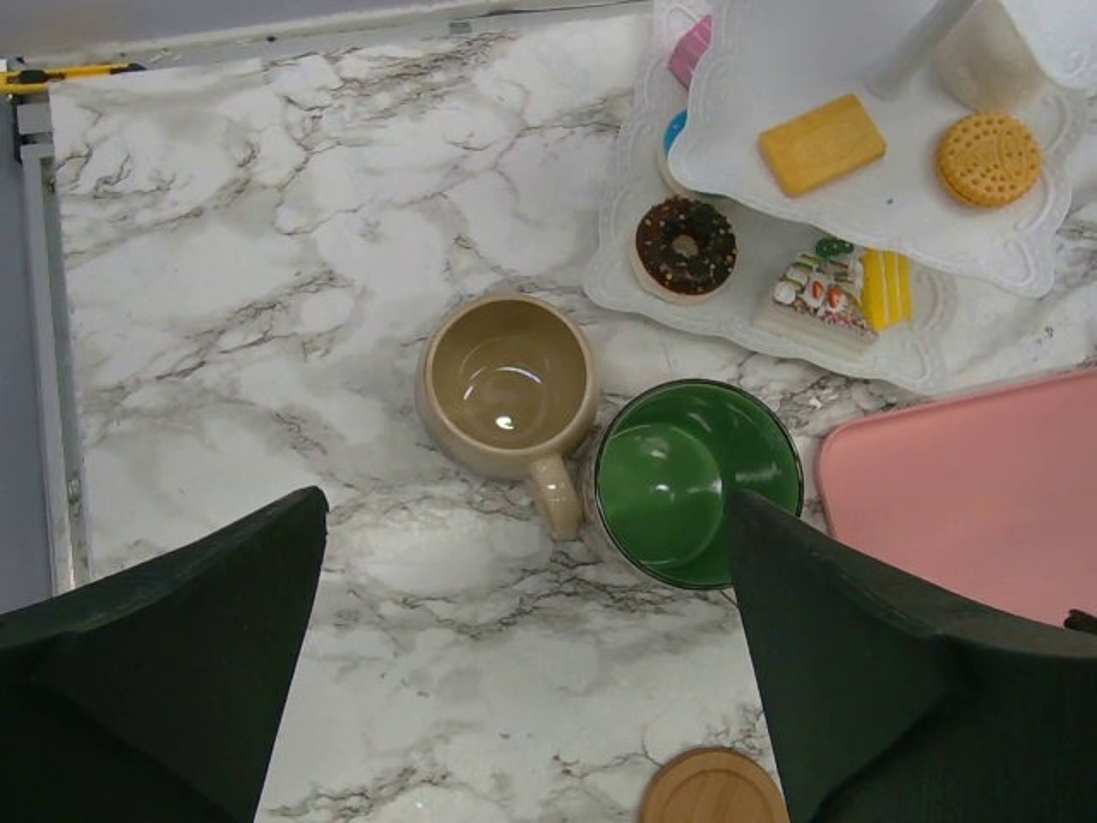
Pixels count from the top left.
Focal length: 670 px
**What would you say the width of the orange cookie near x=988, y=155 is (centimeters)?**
About 5.0cm

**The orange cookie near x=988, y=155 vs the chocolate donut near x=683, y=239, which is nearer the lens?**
The orange cookie

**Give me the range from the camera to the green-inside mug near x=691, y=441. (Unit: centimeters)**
About 38.0cm

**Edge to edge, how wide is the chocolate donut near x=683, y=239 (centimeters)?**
About 6.7cm

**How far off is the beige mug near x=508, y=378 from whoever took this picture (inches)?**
About 16.3in

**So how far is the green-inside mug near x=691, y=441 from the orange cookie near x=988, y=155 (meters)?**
About 0.205m

